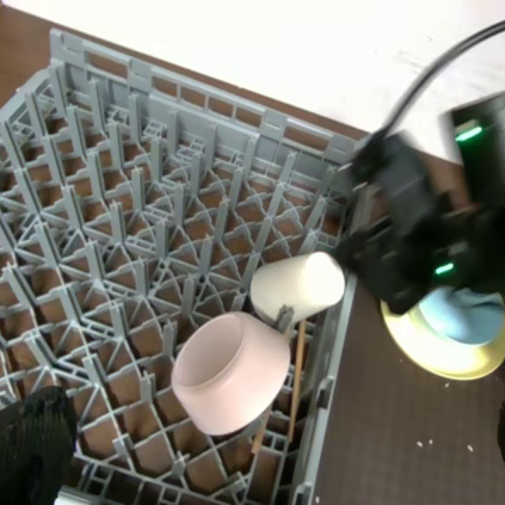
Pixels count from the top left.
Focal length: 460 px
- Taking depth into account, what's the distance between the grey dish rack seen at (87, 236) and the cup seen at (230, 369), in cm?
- Looks like 27.6 cm.
